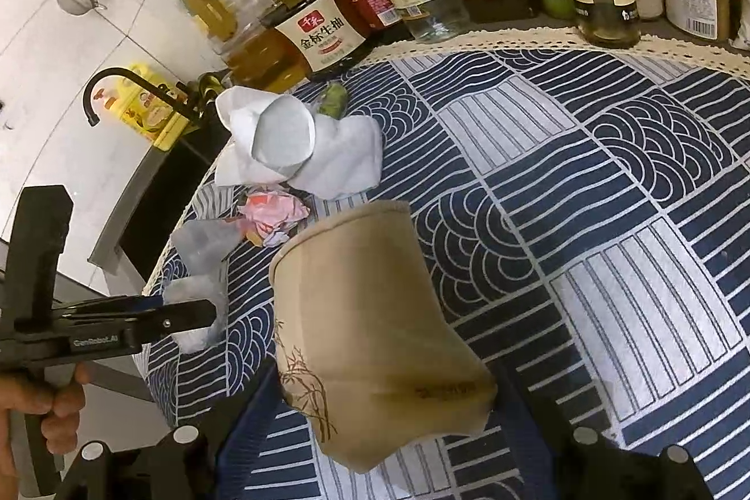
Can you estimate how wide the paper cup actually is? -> Roughly 5.5 centimeters.
